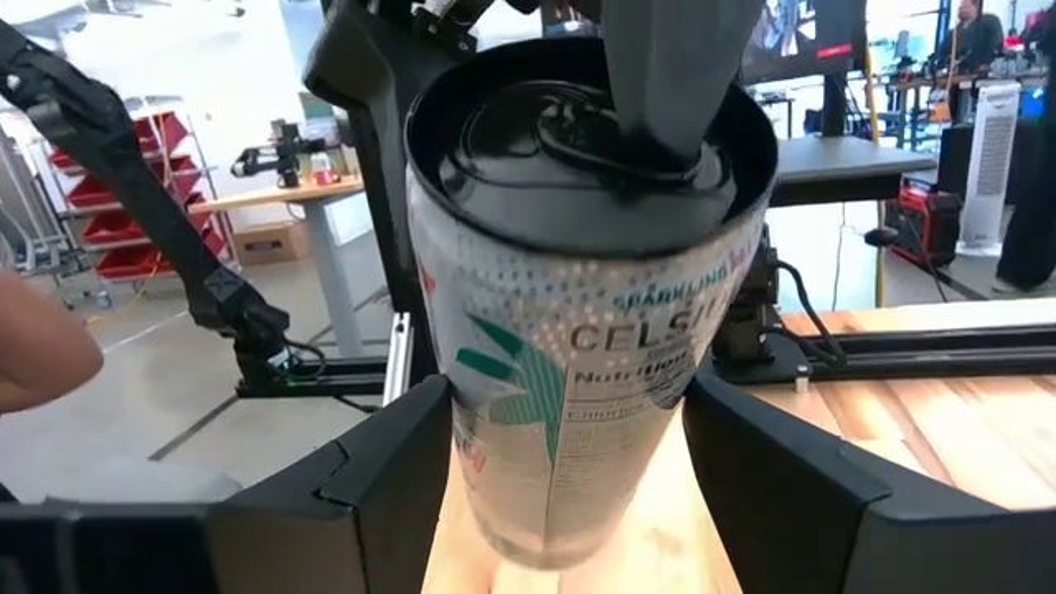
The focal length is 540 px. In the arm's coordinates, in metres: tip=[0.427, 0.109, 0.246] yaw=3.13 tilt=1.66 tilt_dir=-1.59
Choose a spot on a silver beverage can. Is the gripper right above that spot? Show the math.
Silver beverage can: pixel (573, 324)
Going straight down, the gripper lands at: (575, 388)
Error right in the picture ~ -0.001 m
Error up in the picture ~ -0.033 m (measured in the arm's xy plane; from this camera angle, the point appears above the landing spot)
Picture right, in the arm's axes = (cos(yaw), sin(yaw)) = (cos(3.13), sin(3.13)) = (-1.000, 0.012)
Picture up, in the arm's axes = (-sin(yaw), cos(yaw)) = (-0.012, -1.000)
Move = error right * picture right + error up * picture up = -0.001 * (-1.000, 0.012) + (-0.033) * (-0.012, -1.000) = (0.001, 0.033) m
New position = tip + move = (0.427, 0.109) + (0.001, 0.033) = (0.428, 0.142) m
Length of the move = sqrt(0.001**2 + 0.033**2) = 0.033 m
Lined up (within 0.02 m)? 0.033 >= 0.02, so no
